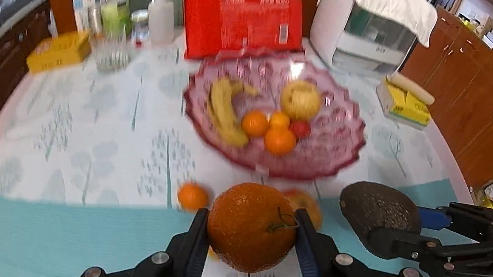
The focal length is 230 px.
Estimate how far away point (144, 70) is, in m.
0.430
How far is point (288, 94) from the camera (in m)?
0.347
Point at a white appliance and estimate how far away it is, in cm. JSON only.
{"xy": [371, 25], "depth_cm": 42.9}
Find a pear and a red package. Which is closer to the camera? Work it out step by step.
Pear: at (301, 100), depth ≈ 33.9 cm
Red package: at (242, 19), depth ≈ 42.6 cm
Comparison: 33.9 < 42.6
Closer: pear
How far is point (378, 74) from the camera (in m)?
0.563
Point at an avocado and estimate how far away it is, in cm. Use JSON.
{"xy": [378, 212], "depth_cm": 15.3}
